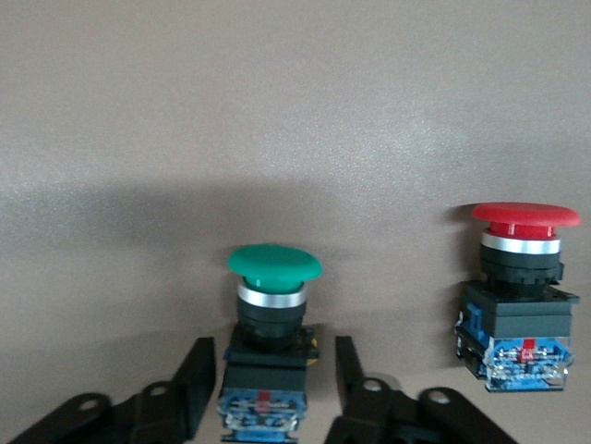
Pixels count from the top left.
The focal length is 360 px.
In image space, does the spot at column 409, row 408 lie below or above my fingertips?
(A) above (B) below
B
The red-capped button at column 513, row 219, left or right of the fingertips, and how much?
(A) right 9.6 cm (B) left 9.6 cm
A
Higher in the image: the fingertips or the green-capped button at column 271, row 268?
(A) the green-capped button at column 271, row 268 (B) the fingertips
A
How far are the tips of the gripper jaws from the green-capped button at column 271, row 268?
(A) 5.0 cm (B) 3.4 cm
A
